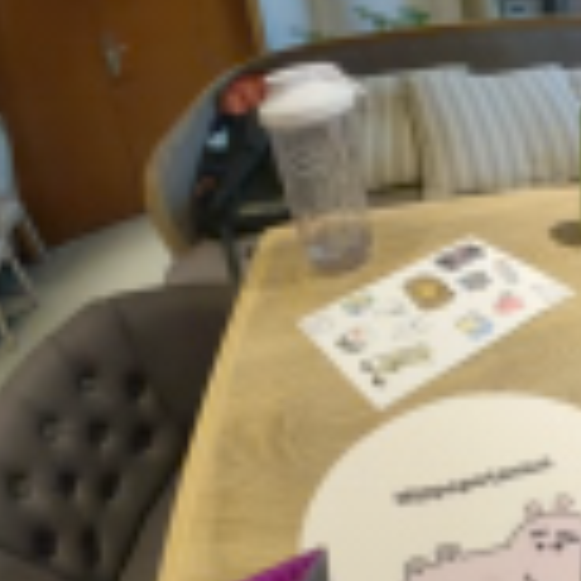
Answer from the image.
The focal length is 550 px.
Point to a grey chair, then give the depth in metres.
(53,451), 0.662 m
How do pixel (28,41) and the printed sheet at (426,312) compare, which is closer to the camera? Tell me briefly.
Pretty sure it's the printed sheet at (426,312).
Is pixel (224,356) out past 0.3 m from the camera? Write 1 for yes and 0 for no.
1
